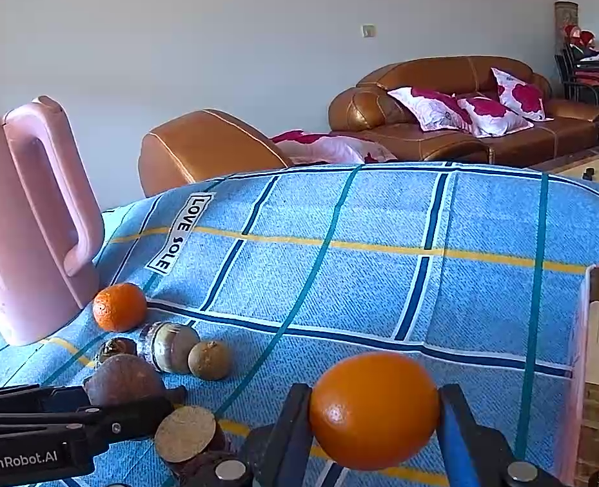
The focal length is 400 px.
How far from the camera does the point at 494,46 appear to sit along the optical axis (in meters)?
2.88

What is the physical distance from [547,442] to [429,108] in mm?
2168

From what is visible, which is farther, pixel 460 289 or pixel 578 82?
pixel 578 82

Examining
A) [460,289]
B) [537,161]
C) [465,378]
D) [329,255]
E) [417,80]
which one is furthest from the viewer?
[417,80]

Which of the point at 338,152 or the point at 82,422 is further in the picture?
the point at 338,152

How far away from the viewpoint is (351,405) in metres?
0.10

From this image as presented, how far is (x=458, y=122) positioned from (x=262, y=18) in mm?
1325

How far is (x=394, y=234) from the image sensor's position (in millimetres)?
286

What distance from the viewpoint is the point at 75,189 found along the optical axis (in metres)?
0.31

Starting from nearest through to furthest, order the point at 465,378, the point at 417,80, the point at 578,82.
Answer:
the point at 465,378
the point at 417,80
the point at 578,82

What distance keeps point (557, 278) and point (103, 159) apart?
226.7cm

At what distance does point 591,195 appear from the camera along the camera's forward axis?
233 mm

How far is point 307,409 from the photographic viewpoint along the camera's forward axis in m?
0.10

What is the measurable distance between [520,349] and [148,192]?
1849mm

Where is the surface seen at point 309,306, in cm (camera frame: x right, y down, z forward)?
(0.7, 4.3, 27.1)

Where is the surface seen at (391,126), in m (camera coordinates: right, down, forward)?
(0.505, -0.683, 2.180)

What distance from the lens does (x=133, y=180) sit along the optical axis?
2.13 meters

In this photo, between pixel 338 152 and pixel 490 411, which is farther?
pixel 338 152

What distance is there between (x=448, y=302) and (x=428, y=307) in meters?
0.01

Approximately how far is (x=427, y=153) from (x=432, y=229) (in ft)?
5.47

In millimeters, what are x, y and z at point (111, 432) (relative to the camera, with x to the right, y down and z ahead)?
(-91, 82, 154)

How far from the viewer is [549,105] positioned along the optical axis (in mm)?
2646

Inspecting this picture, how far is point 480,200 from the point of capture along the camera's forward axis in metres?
0.27
